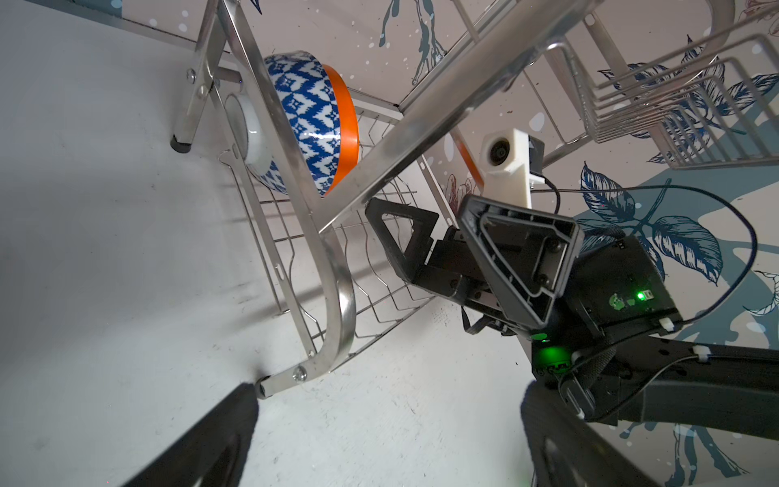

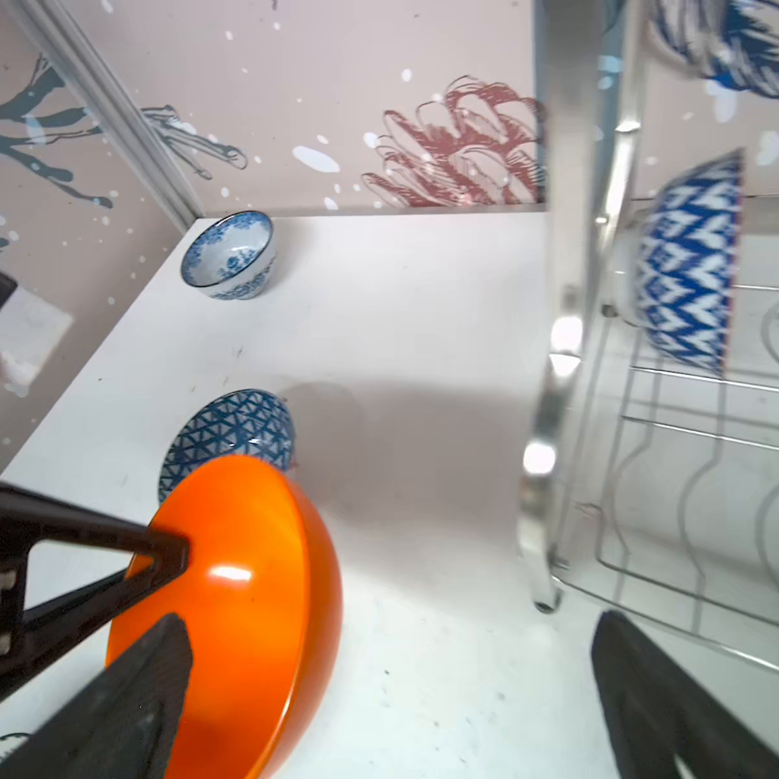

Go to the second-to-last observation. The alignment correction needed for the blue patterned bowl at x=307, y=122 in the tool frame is 2.2 inches left and 2.7 inches up.
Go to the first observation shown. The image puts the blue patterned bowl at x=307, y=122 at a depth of 8.0 inches.
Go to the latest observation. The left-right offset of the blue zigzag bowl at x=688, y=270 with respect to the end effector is 5.8 inches right.
